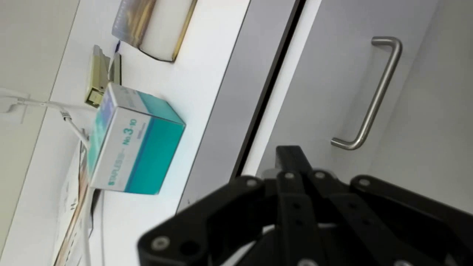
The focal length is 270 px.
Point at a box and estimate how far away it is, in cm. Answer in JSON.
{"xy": [138, 126], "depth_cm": 22.1}
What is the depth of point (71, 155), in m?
0.729
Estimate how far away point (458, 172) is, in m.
0.204
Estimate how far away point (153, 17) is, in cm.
28.3
